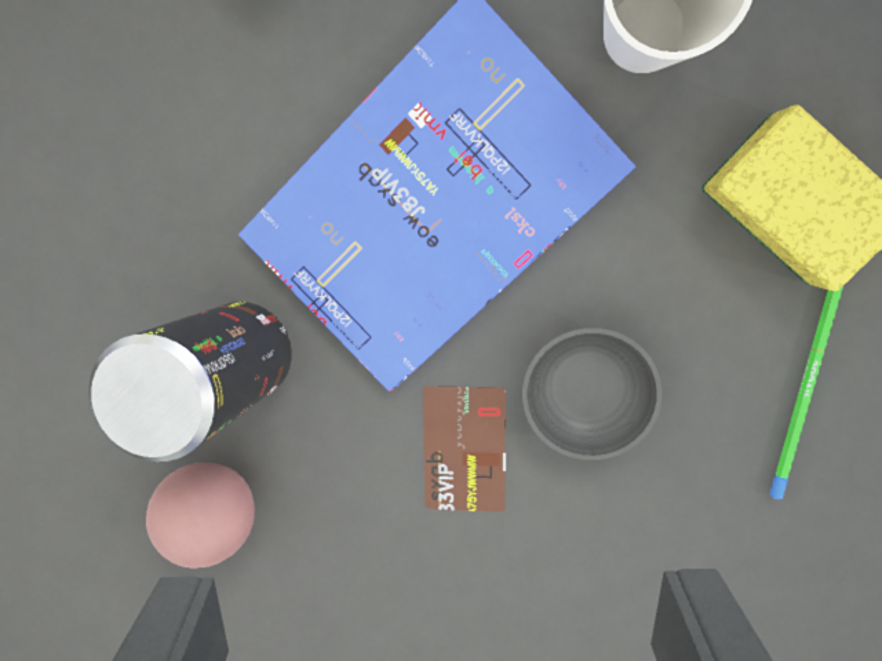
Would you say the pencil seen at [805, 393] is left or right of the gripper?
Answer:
right
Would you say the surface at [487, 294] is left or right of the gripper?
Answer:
right
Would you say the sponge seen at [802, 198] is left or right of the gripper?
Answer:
right
